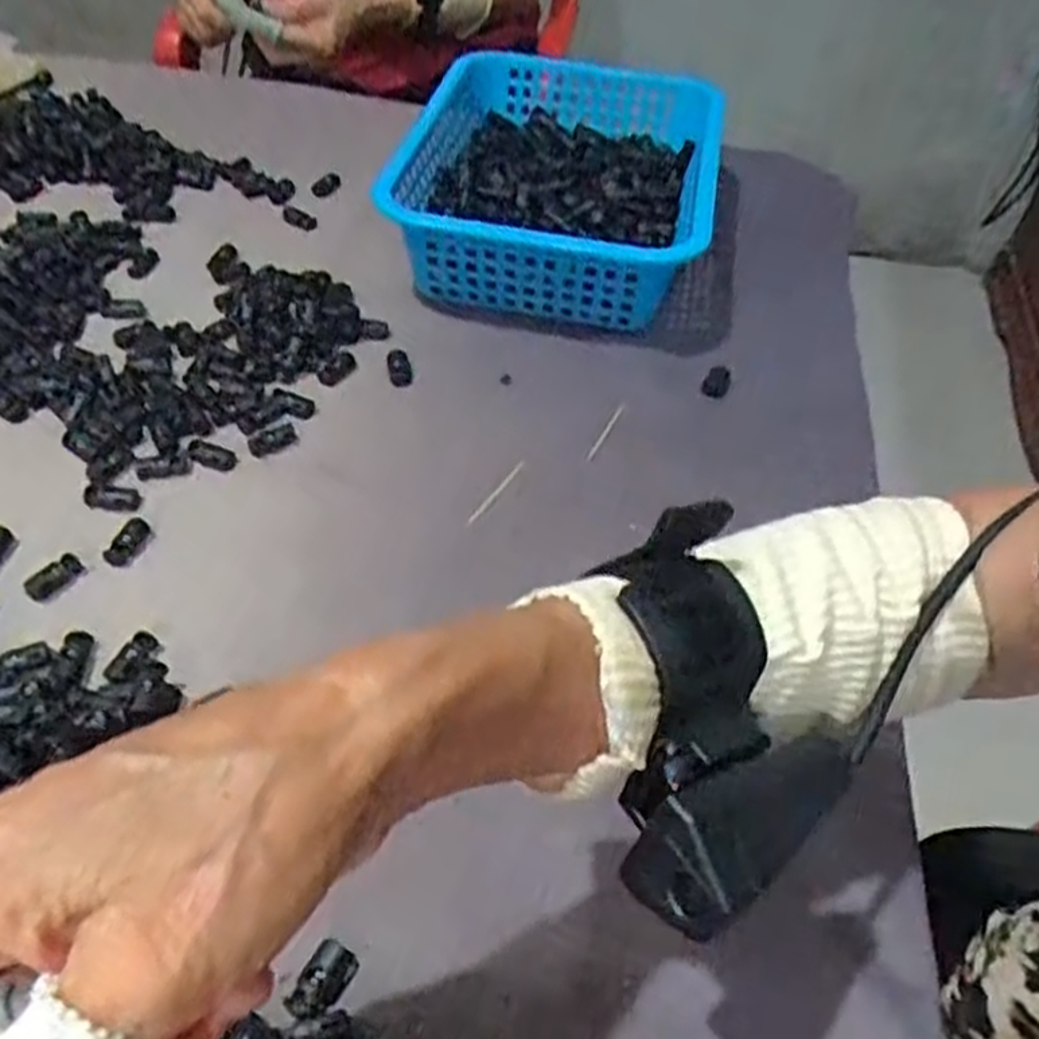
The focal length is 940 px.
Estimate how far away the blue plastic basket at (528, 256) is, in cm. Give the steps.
Endpoints: (372, 190), (717, 190)
Real span ≈ 25.8 cm
Span in pixels = 717 - 372 = 345 px
Distance from the camera = focal length · real span / span in pixels = 940 · 25.8 / 345 = 70.3 cm
